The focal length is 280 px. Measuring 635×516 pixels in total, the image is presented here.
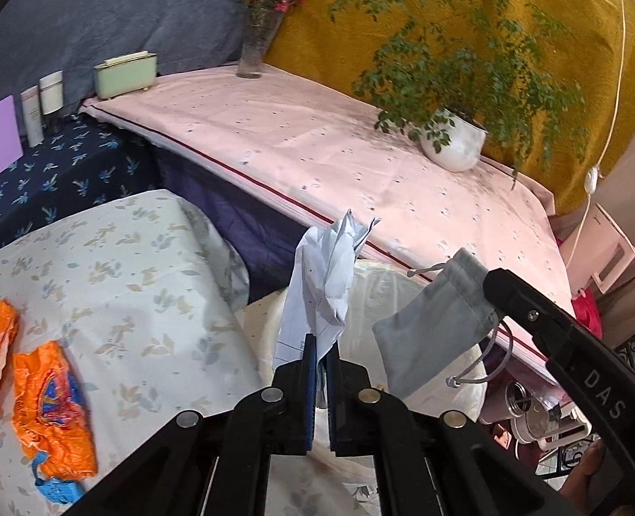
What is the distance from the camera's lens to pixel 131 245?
281 millimetres

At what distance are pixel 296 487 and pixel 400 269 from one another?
27.3 centimetres

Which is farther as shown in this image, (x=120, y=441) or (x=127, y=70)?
(x=127, y=70)

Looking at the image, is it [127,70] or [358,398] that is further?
[127,70]

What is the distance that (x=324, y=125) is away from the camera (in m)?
0.578

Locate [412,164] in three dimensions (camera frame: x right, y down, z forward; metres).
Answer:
(0.206, -0.207, 0.553)

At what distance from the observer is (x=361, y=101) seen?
0.865m

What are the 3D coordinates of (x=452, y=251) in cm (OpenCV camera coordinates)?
(19.4, -1.1, 36.3)

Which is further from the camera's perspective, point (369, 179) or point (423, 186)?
point (423, 186)

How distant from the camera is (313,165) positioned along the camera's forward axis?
421 mm

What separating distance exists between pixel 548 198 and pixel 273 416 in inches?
38.28

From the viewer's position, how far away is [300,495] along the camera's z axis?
15.4cm

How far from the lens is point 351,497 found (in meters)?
0.168

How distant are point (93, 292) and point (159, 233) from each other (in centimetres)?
11.3

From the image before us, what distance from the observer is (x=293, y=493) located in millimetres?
154

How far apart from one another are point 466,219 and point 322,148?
0.297 meters

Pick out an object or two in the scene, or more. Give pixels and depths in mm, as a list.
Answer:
- pale leaf-patterned desk cloth (141, 283): 251 mm
- crumpled white printed paper (327, 283): 128 mm

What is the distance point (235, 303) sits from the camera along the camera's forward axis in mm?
560
